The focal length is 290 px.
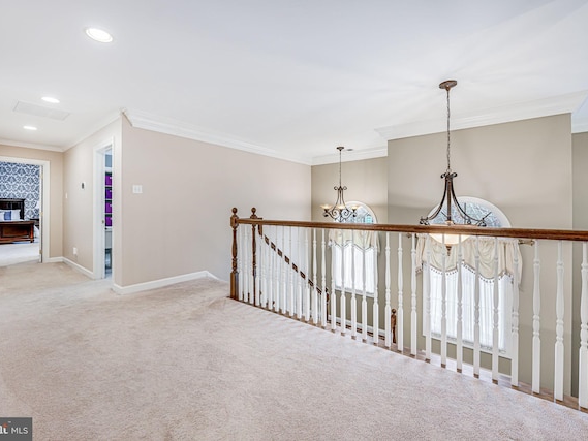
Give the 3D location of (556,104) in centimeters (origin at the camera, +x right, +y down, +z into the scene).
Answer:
(297, -131, 328)

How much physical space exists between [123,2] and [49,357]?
7.89 feet

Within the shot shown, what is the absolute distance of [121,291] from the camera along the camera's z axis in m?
3.52

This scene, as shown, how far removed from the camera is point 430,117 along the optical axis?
3894mm

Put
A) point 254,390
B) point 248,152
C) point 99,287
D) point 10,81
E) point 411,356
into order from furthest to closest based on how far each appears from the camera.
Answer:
point 248,152 > point 99,287 > point 10,81 > point 411,356 > point 254,390

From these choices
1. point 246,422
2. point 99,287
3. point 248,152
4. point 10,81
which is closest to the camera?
point 246,422

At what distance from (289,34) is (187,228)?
3.04m

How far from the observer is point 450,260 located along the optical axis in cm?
416

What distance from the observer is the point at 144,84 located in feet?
9.26

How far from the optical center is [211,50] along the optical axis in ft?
7.40

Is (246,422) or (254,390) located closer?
(246,422)

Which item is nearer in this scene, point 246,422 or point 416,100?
point 246,422

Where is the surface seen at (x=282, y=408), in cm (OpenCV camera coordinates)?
(-6, 99, 151)

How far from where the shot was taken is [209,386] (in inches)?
66.3

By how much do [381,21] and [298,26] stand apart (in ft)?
1.84

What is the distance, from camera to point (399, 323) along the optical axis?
2.17 metres

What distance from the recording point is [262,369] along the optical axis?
1875mm

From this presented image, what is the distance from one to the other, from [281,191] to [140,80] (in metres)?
3.60

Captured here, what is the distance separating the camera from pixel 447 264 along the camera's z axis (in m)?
4.13

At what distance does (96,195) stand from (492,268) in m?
5.57

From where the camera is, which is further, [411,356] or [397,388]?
[411,356]

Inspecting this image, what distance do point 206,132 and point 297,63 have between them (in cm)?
236

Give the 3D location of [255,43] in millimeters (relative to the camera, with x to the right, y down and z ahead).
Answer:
(-291, -1342, 2176)
